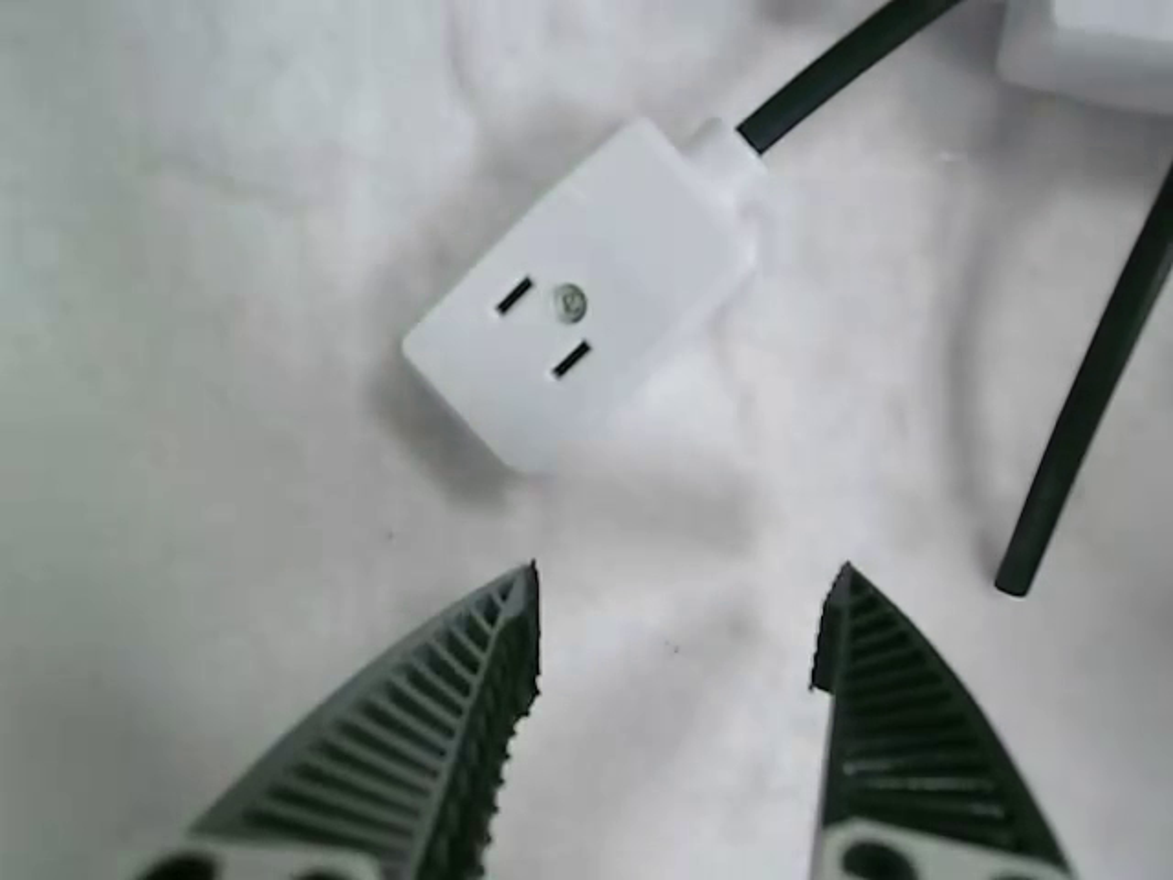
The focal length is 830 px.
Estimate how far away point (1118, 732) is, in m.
0.127
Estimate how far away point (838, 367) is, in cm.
11.9
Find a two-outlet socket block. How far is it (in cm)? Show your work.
Location: (636, 246)
Edge pixels: (463, 418), (740, 141)
Span in pixels = √((740 - 463)² + (418 - 141)²) = 392 px
Real span ≈ 4.8 cm
Depth = focal length · real span / span in pixels = 830 · 4.8 / 392 = 10.2 cm
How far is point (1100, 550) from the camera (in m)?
0.122
